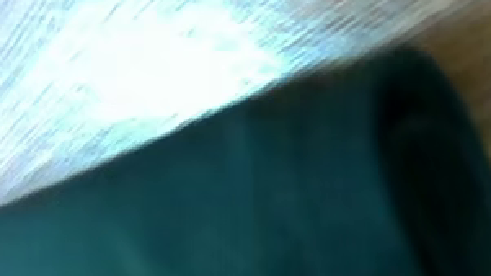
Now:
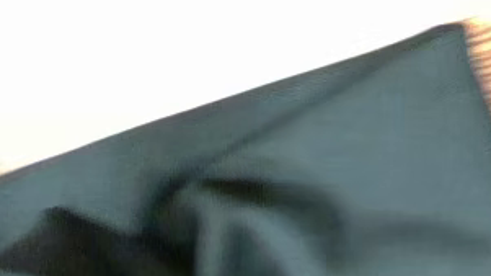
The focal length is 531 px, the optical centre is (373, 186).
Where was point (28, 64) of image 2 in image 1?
out of view
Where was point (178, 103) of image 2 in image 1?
out of view
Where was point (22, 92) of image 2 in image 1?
out of view
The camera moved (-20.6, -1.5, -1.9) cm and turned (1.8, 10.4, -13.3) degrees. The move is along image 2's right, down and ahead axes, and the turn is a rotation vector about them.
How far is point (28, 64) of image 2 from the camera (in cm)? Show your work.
Match in image 1: out of view, so can't triangulate
Depth ≈ 21.6 cm
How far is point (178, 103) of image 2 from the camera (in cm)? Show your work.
Match in image 1: out of view, so can't triangulate
Depth ≈ 19.9 cm
